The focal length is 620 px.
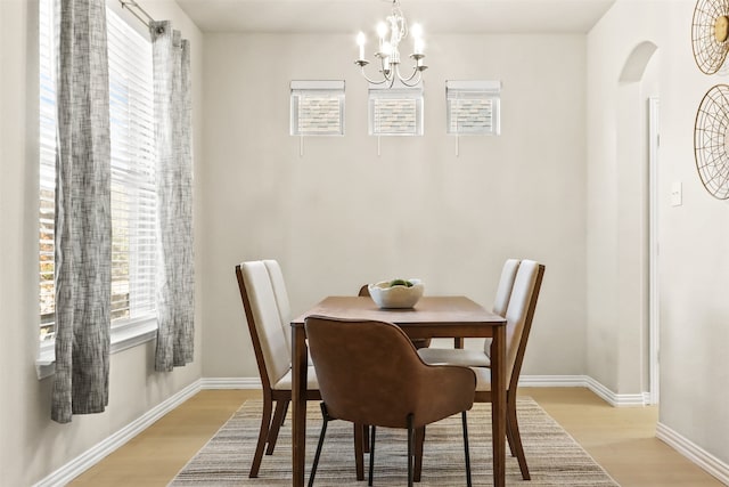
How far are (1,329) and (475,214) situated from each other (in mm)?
3366

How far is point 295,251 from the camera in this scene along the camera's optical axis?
4801mm

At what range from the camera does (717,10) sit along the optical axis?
112 inches

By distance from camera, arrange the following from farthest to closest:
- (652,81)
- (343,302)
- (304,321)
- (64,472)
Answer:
(652,81) → (343,302) → (64,472) → (304,321)

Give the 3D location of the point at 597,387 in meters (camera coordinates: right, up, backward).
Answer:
(1.68, -1.04, -4.50)

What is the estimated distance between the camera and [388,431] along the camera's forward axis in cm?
357

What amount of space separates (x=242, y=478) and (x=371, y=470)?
0.63 metres

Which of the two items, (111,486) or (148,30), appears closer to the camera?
(111,486)

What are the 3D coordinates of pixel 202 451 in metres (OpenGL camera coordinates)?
(-0.84, -1.07, -3.23)

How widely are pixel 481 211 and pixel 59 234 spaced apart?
10.2 ft

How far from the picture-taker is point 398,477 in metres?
2.82

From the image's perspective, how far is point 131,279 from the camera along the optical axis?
11.9ft

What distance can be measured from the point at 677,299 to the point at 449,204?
1.92m

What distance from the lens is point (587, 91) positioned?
15.7 feet

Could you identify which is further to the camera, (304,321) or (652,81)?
(652,81)

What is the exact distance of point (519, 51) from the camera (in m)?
4.82

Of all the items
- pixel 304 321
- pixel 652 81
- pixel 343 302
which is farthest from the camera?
pixel 652 81

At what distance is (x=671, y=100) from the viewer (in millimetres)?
3330

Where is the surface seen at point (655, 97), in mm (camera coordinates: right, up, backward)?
(1958, 981, -4191)

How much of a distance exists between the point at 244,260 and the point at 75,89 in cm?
234

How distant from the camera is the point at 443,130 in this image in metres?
4.81

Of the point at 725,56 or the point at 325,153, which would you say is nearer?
the point at 725,56

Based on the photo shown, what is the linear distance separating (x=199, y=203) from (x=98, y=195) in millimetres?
1944
